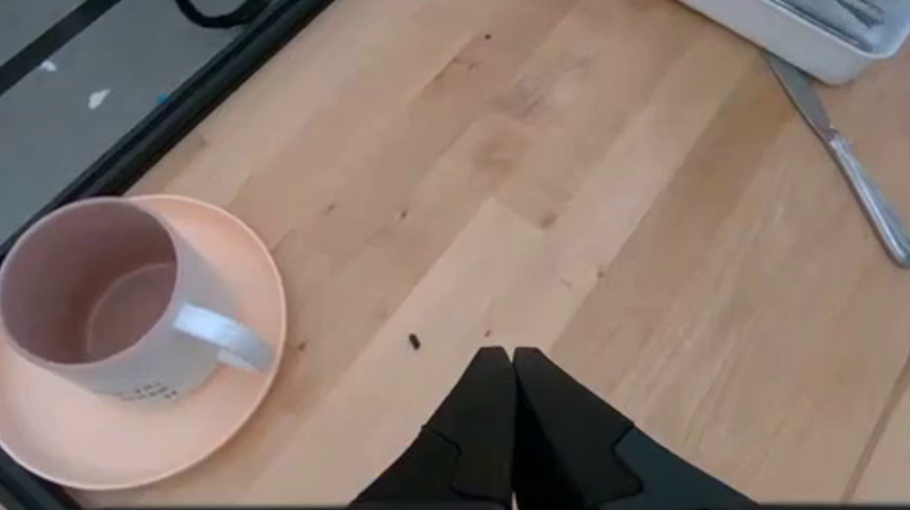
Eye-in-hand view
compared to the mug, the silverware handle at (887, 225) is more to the right in this shot.
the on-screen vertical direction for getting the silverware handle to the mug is down
